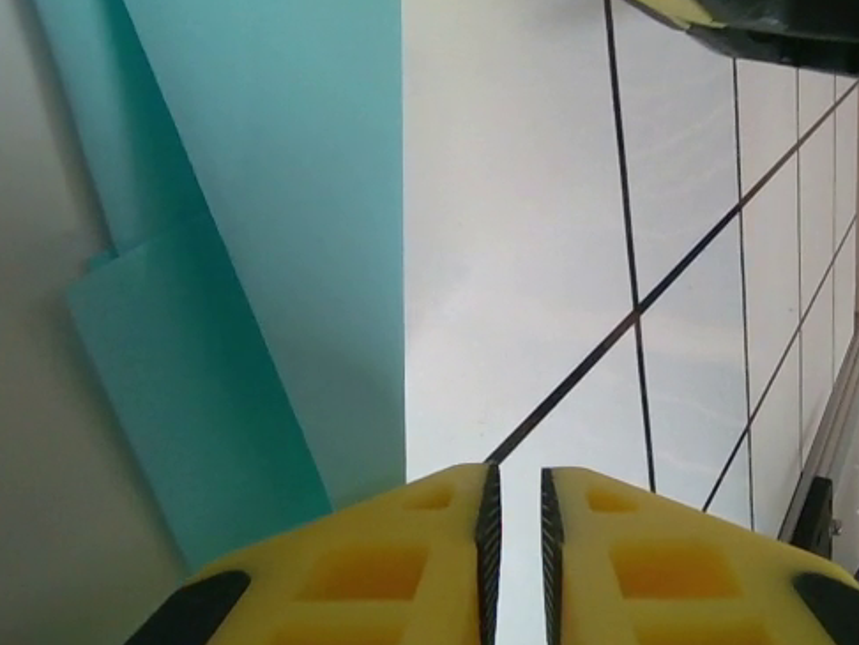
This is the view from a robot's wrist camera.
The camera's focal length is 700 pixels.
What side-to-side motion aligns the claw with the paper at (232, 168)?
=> 36 mm to the left
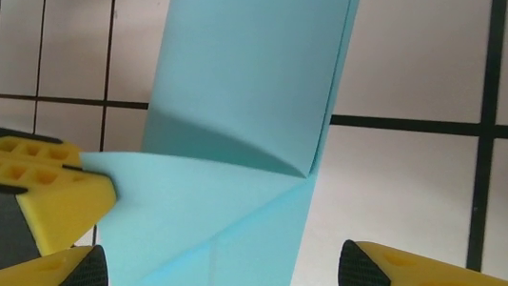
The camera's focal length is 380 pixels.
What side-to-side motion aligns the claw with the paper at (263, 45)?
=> 18 mm to the right
